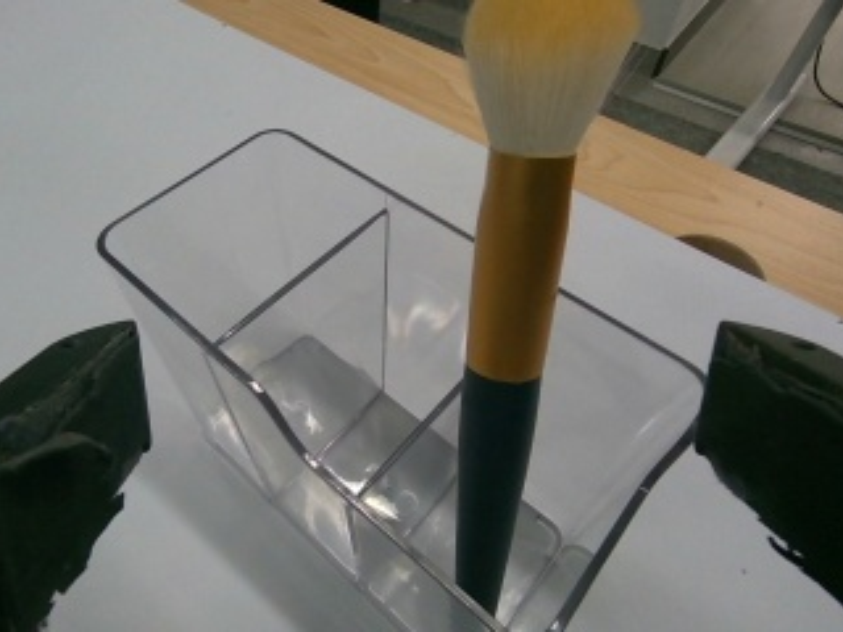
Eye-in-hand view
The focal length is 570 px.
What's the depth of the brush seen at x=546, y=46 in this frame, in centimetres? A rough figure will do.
Approximately 9 centimetres
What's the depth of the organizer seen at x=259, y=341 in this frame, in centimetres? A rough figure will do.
Approximately 14 centimetres
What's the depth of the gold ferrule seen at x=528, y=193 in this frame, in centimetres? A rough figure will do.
Approximately 10 centimetres
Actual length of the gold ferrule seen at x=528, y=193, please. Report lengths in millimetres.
Approximately 45 millimetres
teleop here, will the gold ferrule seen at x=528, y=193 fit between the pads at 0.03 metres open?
Yep
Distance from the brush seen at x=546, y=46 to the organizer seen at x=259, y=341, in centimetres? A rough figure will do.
Approximately 9 centimetres
